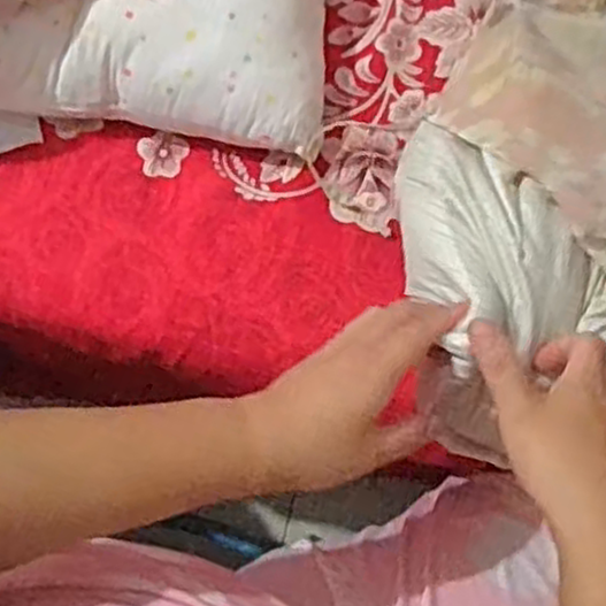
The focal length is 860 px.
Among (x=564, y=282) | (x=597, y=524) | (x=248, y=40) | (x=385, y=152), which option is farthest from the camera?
(x=385, y=152)

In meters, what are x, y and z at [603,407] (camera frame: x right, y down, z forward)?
(0.163, 0.056, 0.474)

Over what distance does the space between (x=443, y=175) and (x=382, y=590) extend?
0.275 meters

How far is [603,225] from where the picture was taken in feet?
1.871

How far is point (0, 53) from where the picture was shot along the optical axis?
61.0 cm

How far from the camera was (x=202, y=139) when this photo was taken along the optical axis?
68.2cm

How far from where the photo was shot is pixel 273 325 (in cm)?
64.2

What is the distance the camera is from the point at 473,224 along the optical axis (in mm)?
551

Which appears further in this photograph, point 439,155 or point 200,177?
point 200,177

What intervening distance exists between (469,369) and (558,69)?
23.6 centimetres

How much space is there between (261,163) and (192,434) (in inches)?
11.46

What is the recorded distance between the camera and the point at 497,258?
53.5 centimetres

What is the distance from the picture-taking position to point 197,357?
64.6cm

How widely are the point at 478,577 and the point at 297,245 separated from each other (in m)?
0.267

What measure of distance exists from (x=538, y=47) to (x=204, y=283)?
29.4cm

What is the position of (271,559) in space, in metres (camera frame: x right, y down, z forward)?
(-0.022, 0.181, 0.619)

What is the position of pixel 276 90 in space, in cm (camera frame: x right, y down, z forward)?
(-2.0, -15.8, 62.6)

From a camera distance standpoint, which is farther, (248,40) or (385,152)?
(385,152)

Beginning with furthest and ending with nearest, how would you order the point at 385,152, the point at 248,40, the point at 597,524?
the point at 385,152, the point at 248,40, the point at 597,524

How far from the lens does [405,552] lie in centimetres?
60.5

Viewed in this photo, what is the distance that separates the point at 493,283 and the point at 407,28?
0.908 ft

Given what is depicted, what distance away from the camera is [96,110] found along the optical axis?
644 millimetres

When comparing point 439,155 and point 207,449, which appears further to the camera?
point 439,155
